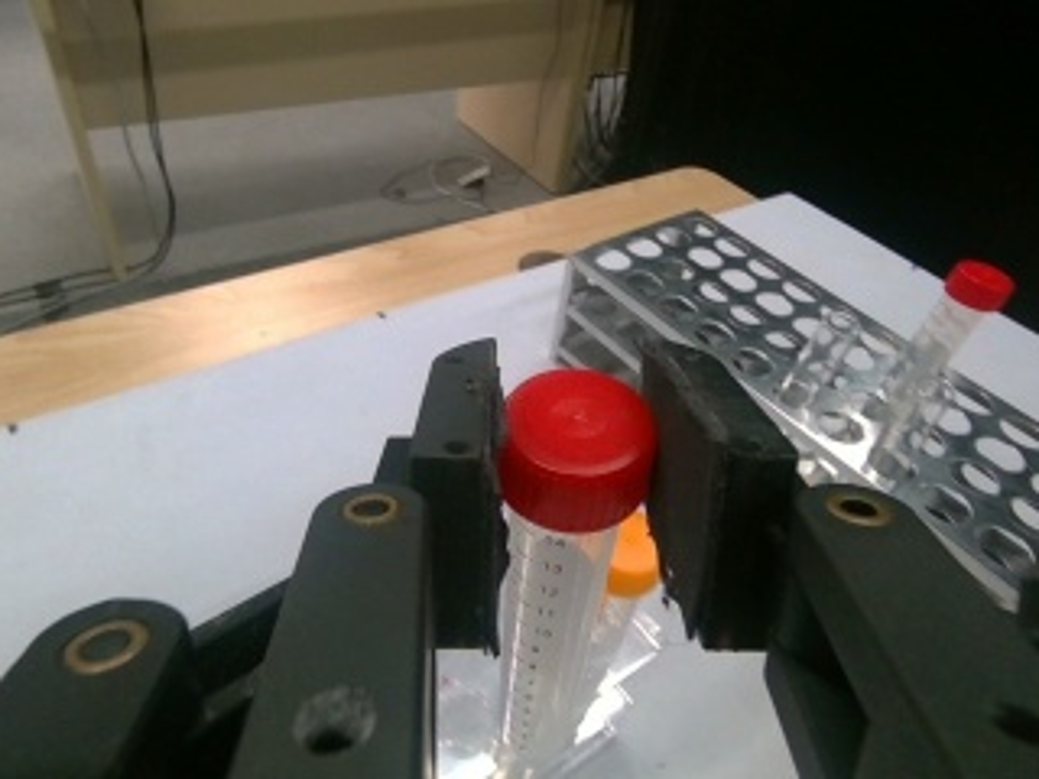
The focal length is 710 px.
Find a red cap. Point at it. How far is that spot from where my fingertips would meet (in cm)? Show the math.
Where the fingertips would meet: at (559, 402), depth ≈ 11.2 cm
Red cap: at (576, 462), depth ≈ 9.1 cm
Forward = object depth - fingertip depth = 9.1 - 11.2 = -2.1 cm
Right of the fingertips ≈ 0.0 cm
Down from the fingertips ≈ 0.7 cm
Total distance = sqrt(forward^2 + right^2 + down^2) = sqrt((-2.1)^2 + 0.0^2 + 0.7^2) = 2.2 cm
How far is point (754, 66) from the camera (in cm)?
127.5
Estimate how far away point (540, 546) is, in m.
0.10
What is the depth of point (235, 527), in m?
0.31
